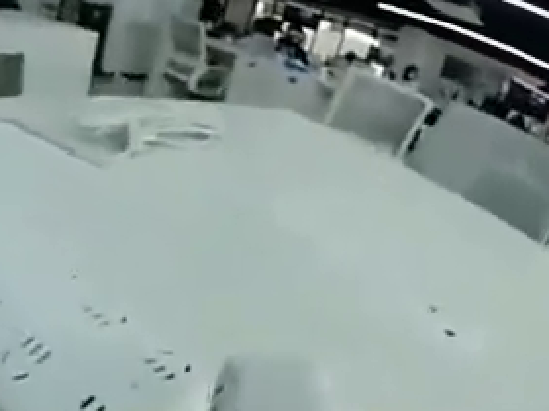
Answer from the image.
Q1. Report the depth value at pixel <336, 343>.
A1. 0.288 m.

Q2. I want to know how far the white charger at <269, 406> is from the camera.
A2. 0.109 m.

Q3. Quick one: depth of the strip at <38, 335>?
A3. 0.199 m.

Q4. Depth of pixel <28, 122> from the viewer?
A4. 0.508 m.

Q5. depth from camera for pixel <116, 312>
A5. 0.246 m.

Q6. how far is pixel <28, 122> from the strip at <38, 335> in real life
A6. 0.423 m.

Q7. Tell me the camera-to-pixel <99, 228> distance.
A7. 0.328 m.

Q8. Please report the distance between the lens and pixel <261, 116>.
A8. 0.987 m.

